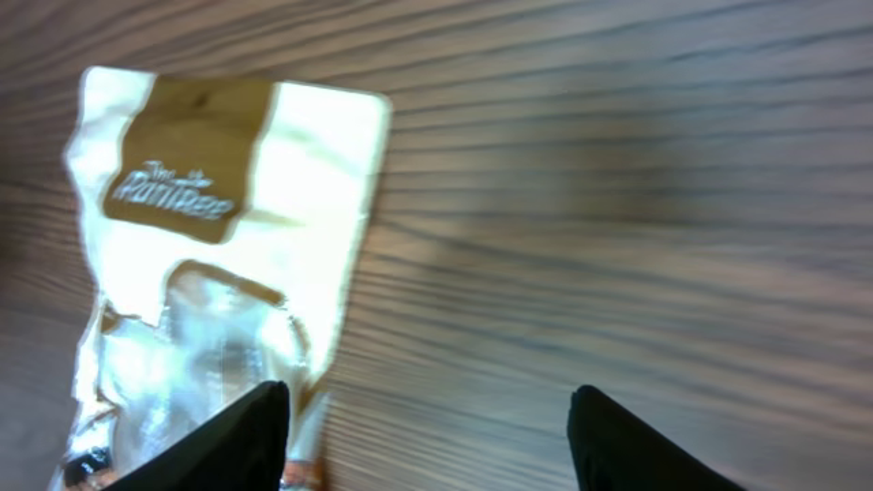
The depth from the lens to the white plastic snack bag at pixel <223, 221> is 16.4 cm.
